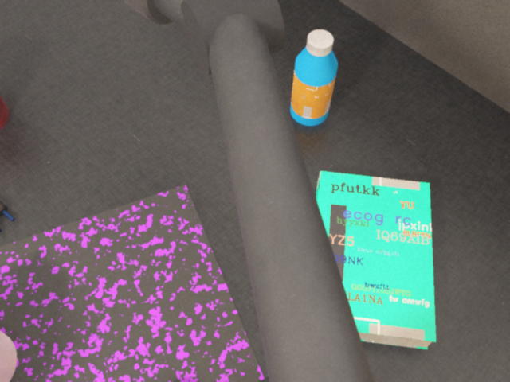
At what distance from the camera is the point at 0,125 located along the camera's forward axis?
28.47 inches

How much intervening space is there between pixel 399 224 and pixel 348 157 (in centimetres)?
12.5

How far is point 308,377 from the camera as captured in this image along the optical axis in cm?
22.8

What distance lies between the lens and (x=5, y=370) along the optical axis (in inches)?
21.62

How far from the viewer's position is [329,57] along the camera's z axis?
650 millimetres

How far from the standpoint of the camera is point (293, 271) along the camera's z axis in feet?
0.85

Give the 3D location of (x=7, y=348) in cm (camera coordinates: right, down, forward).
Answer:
(-24.9, 15.9, 55.5)

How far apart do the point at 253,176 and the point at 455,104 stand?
542 millimetres

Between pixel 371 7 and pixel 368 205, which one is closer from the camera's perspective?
pixel 368 205

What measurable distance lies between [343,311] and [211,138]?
497mm

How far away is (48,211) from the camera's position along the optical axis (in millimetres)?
666

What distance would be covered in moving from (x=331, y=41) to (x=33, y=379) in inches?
19.20

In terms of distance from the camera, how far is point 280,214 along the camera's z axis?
284mm

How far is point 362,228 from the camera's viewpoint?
0.63m

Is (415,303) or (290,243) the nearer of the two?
(290,243)

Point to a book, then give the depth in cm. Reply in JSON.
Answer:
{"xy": [382, 255], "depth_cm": 60.9}

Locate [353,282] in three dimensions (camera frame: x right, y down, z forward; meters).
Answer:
(0.106, 0.098, 0.593)

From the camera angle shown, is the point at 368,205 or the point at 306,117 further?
the point at 306,117
